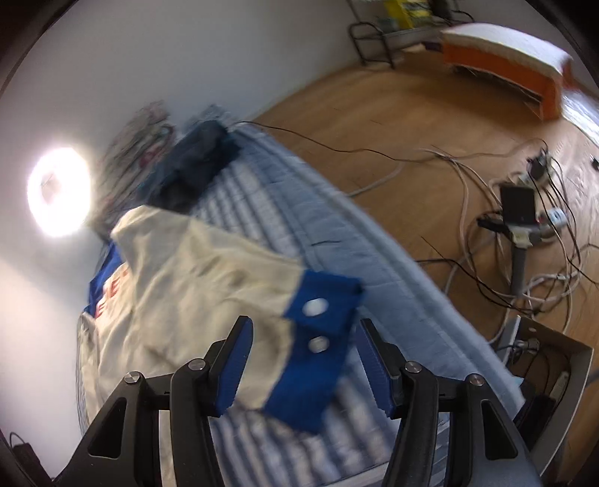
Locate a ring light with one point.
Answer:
(60,191)

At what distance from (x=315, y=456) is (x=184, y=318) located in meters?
0.21

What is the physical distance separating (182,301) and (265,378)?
16.4 centimetres

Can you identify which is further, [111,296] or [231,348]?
[111,296]

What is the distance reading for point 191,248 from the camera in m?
0.31

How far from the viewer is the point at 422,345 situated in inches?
5.55

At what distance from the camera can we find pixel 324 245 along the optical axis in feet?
0.71

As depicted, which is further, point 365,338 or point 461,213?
point 461,213

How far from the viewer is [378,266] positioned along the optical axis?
0.605ft

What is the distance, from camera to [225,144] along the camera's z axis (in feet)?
1.27

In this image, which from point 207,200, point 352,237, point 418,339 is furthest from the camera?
point 207,200

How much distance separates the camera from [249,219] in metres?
0.28

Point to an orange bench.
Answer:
(506, 63)

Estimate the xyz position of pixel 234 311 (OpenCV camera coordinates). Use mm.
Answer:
(-66, 50, 220)

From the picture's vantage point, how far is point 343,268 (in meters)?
0.20

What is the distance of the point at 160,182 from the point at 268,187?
10.83 inches

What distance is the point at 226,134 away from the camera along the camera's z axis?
401 mm

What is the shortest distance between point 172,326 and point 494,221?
2.299 feet

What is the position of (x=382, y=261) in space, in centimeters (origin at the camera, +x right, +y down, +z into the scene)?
(6.8, 0.0, 18.5)
